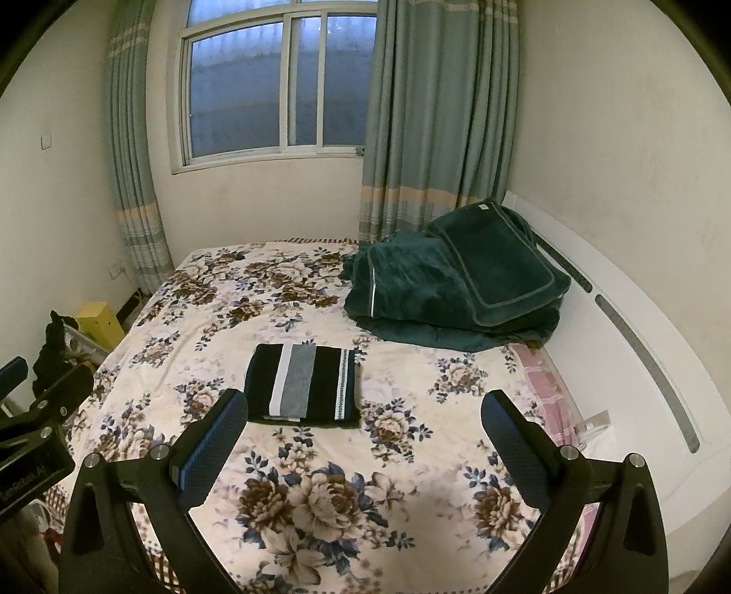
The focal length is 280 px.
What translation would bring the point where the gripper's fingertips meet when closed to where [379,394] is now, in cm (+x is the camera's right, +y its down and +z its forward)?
(4.8, 21.9, 68.7)

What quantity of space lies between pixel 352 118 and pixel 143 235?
1.645 meters

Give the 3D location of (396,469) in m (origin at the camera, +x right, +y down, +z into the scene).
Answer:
(0.086, 0.408, 0.633)

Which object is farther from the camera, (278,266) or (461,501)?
(278,266)

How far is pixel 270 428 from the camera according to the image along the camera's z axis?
69.4cm

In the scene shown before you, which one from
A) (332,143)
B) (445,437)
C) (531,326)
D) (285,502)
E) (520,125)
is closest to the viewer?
(285,502)

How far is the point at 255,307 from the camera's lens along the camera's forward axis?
108.4 centimetres

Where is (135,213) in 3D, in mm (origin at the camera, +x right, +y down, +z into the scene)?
(-1596, -675, 1392)

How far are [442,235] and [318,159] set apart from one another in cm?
88.8

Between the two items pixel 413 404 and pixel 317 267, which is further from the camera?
pixel 317 267

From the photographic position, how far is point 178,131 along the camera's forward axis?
1.300 metres

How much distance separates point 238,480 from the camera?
1.822ft

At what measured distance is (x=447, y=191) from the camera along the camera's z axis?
1516 millimetres

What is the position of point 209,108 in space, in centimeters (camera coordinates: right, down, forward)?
(-103.0, -134.1, 130.4)

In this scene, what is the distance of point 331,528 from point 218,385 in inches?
21.48

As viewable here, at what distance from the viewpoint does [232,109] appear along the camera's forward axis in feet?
4.370

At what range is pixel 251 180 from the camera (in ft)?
4.994

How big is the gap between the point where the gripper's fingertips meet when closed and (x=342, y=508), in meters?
0.595

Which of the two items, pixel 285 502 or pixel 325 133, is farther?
pixel 325 133

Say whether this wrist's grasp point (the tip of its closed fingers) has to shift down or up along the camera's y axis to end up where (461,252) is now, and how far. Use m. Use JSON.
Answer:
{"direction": "up", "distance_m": 0.259}

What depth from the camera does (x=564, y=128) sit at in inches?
32.56

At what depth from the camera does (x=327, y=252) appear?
1.434m

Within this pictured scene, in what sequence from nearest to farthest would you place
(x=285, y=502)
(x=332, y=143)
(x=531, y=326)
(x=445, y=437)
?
(x=285, y=502)
(x=445, y=437)
(x=531, y=326)
(x=332, y=143)

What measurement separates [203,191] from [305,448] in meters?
1.705

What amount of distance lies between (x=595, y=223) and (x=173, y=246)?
2.541m

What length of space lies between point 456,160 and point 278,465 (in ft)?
5.389

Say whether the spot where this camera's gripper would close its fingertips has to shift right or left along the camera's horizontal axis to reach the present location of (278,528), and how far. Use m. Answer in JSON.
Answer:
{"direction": "left", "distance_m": 0.193}
